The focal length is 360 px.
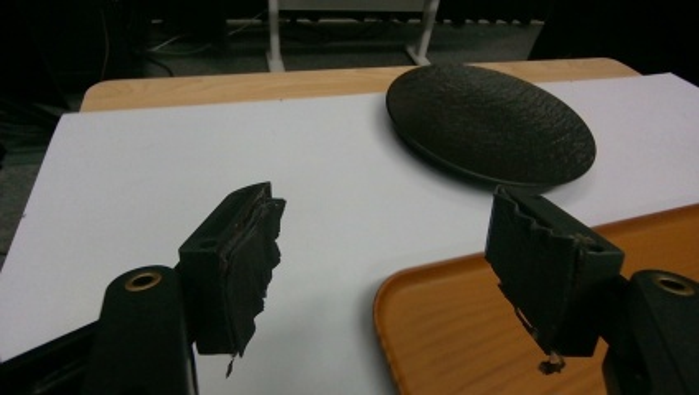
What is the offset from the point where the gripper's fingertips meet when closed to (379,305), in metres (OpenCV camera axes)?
(0.009, 0.064, 0.108)

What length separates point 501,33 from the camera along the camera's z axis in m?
2.301

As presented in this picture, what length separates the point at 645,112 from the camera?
0.453 metres

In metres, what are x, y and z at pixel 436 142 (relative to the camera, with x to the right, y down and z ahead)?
(0.080, -0.051, 0.331)

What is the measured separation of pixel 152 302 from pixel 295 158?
0.264 metres

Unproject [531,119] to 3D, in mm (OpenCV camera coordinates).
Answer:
(198, -86, 387)

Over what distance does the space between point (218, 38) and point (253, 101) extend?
4.231 ft

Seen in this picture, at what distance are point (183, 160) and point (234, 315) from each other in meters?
0.263

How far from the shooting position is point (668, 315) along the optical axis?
0.057 meters

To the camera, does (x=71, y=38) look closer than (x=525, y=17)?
Yes

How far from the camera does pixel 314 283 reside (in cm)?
23.6

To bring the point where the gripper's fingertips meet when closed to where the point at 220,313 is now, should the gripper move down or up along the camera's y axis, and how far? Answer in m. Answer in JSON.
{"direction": "down", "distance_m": 0.021}

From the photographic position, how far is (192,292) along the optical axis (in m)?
0.071

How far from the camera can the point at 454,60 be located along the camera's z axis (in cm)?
192.9

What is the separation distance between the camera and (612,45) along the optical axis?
1180mm

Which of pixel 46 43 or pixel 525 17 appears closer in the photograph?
pixel 46 43

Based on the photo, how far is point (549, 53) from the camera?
4.497 ft

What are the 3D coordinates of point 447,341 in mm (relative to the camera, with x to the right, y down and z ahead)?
(58, 86, 213)

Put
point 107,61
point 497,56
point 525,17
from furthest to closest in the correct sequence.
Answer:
1. point 525,17
2. point 497,56
3. point 107,61

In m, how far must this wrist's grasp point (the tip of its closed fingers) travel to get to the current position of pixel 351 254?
0.149

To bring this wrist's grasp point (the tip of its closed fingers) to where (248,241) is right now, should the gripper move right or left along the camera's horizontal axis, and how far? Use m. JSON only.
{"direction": "left", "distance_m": 0.033}

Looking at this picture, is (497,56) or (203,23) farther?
(497,56)

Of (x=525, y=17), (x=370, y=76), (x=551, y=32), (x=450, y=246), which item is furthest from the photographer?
(x=525, y=17)

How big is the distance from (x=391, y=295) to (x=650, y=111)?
0.461m

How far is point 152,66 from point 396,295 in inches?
68.95

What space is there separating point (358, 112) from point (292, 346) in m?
0.251

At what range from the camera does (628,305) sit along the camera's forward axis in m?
0.064
